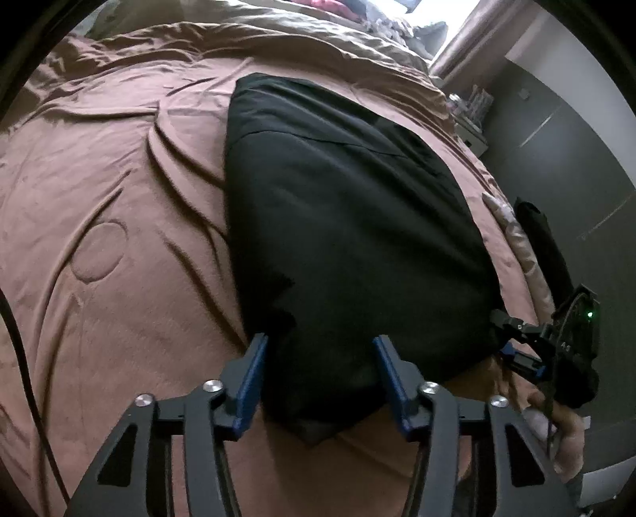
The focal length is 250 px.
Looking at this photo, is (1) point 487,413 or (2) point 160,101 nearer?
(1) point 487,413

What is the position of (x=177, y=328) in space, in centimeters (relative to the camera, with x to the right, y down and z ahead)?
(-8.9, 3.3, 13.1)

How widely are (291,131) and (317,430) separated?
0.220 meters

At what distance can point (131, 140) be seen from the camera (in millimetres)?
178

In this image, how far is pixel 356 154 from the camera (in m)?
0.194

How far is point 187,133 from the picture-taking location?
20.8cm

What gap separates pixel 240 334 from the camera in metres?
0.145

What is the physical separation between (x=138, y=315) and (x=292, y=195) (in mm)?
128

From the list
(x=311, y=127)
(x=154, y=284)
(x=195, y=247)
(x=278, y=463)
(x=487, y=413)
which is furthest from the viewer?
(x=311, y=127)

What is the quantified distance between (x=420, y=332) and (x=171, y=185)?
229 mm

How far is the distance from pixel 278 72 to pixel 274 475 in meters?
0.639

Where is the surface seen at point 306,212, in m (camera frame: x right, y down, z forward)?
(-0.008, -0.039, 0.148)

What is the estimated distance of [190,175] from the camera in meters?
0.183

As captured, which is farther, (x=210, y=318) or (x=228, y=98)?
(x=228, y=98)

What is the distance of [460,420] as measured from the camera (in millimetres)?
59

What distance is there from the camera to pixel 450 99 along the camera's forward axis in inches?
40.25

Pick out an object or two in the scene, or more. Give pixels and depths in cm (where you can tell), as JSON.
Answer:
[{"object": "dark cable", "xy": [24, 358]}, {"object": "black garment", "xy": [350, 222], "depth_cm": 15.9}, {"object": "brown bed cover", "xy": [119, 198], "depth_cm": 14.8}]

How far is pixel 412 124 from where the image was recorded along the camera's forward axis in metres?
0.503
